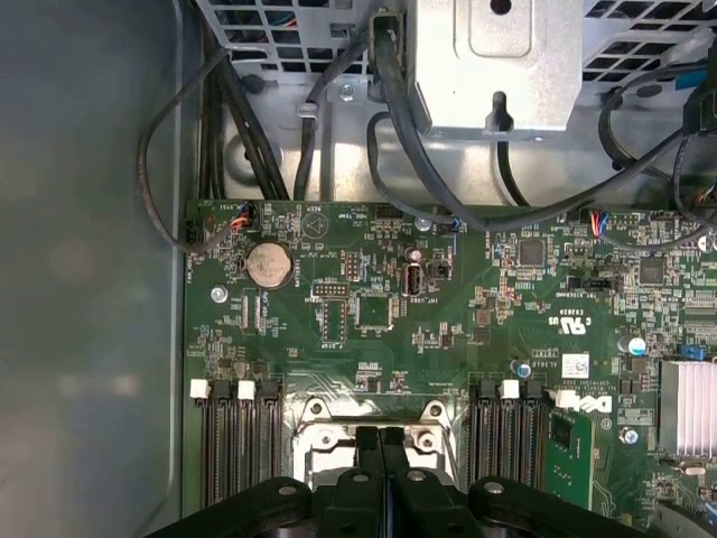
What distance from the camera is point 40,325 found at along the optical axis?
11.3 cm

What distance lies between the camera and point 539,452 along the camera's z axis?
20.4cm

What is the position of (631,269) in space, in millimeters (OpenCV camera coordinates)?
(131, -2, 210)

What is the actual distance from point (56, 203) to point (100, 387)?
0.06 metres

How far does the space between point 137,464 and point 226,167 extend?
138 millimetres

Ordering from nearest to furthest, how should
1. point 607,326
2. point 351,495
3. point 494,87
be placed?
point 351,495
point 494,87
point 607,326

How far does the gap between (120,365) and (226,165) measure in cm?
11.0

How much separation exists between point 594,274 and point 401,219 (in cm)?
9.5

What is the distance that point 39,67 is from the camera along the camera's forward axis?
0.357 ft

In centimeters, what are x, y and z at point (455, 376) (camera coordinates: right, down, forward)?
(4.7, 4.8, 20.8)

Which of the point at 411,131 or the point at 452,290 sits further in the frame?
the point at 452,290

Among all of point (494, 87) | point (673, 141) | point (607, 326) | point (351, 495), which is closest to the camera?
point (351, 495)

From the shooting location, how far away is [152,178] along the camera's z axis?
0.18 metres

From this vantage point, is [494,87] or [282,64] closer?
[494,87]

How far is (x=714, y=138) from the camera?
8.13 inches

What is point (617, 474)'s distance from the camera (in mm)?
209

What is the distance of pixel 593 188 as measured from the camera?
0.650ft

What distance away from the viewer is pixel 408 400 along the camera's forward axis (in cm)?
20.8

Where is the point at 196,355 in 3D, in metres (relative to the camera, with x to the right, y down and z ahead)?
(-0.074, 0.038, 0.207)

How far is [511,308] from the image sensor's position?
20.9 cm

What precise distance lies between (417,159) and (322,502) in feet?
0.35

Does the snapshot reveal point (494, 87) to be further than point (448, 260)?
No

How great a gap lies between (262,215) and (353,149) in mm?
57
